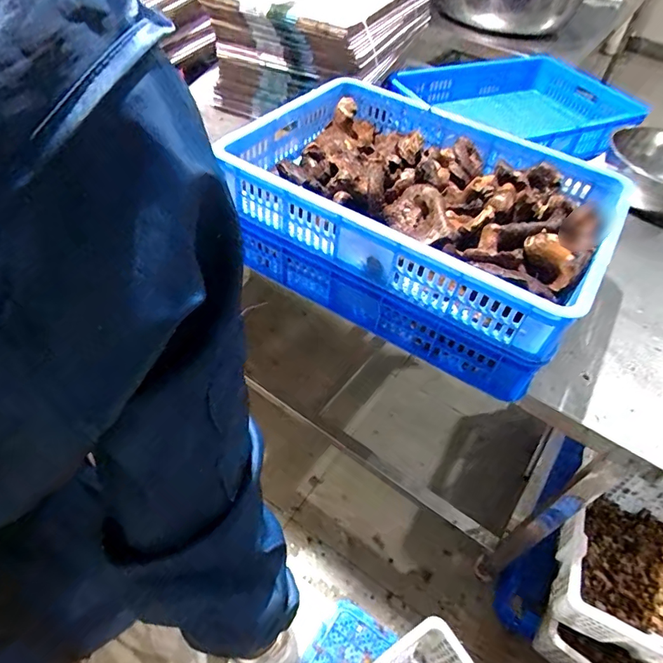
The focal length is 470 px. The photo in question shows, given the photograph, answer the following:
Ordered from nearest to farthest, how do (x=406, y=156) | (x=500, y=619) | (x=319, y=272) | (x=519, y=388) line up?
(x=519, y=388)
(x=319, y=272)
(x=406, y=156)
(x=500, y=619)

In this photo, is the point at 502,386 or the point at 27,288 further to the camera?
the point at 502,386

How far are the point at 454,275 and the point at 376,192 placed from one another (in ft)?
0.739

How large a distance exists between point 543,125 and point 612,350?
1.125 m

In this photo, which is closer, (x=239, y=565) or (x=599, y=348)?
(x=239, y=565)

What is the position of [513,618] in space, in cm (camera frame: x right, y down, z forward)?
(42.9, 67.7, 110.1)

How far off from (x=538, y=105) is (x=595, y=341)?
1.083m

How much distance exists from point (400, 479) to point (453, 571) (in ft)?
0.901

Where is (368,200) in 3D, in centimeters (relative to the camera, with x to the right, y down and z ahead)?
(5.9, -20.9, 74.8)

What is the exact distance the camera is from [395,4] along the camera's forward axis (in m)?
1.149

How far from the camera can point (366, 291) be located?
722 mm

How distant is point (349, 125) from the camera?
90.9 centimetres

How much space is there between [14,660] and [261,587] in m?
0.332

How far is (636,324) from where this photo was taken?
832 millimetres

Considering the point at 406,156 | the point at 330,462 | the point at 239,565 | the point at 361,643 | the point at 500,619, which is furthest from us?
the point at 330,462

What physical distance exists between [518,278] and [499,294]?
0.038 m

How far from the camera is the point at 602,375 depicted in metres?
0.737

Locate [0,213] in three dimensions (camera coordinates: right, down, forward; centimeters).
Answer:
(-9.9, -3.6, 14.0)

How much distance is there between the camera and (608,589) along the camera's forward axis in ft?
3.106

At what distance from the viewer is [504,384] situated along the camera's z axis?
663mm

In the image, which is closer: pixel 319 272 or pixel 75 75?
pixel 75 75

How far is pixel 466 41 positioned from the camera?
2.165m

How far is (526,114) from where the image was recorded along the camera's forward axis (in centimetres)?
152.5
